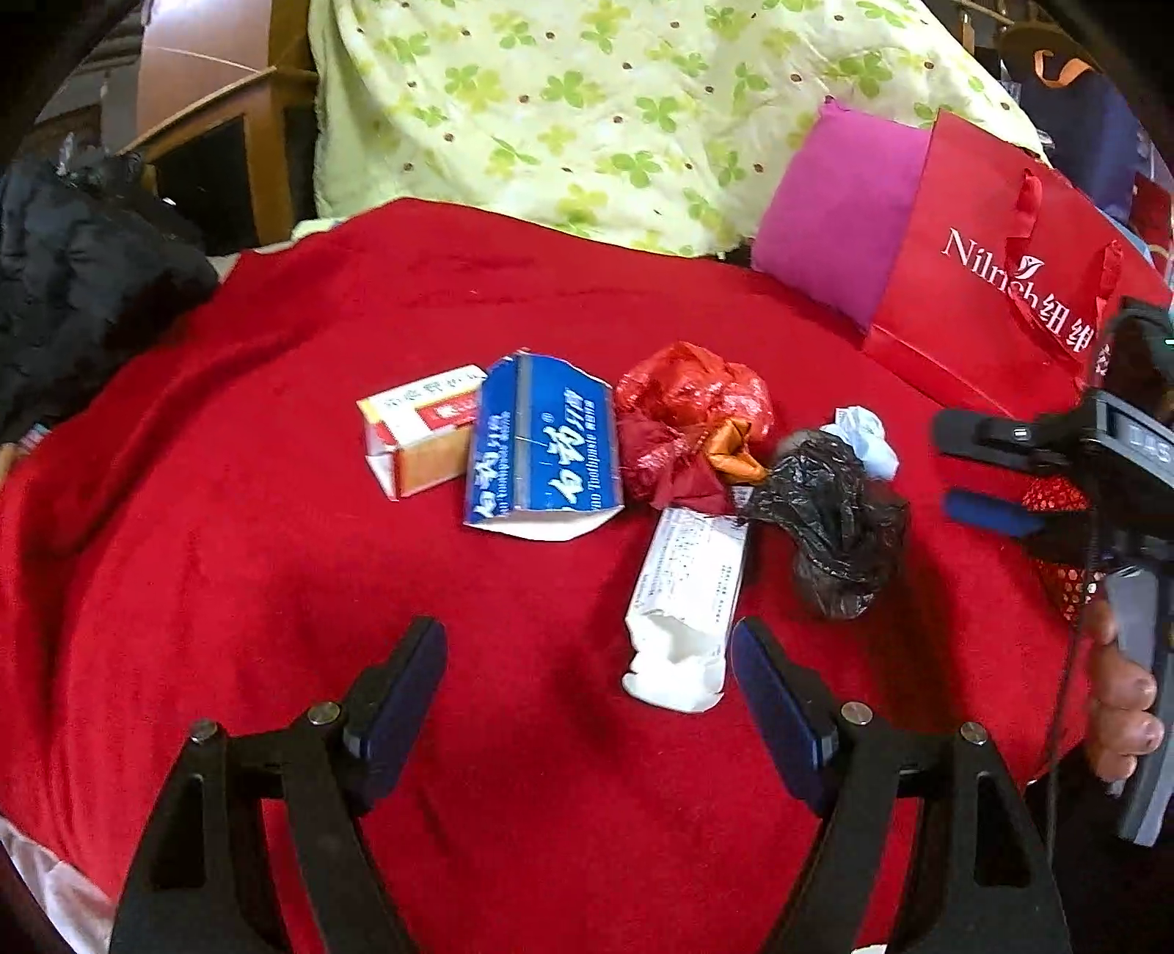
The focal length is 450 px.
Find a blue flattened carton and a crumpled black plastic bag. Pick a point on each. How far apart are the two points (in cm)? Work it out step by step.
Blue flattened carton: at (539, 448), depth ≈ 20.9 cm
Crumpled black plastic bag: at (837, 521), depth ≈ 17.7 cm
Gap across the image ≈ 13.7 cm
Depth gap = 20.9 - 17.7 = 3.2 cm
Total distance = √(gap across the image² + depth gap²) = √(13.7² + 3.2²) = 14.1 cm
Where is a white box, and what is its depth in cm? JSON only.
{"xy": [690, 609], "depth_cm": 17.3}
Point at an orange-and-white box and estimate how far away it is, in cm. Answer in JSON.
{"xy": [417, 439], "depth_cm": 22.5}
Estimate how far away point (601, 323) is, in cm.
41.5
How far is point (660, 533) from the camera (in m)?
0.21
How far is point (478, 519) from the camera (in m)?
0.21
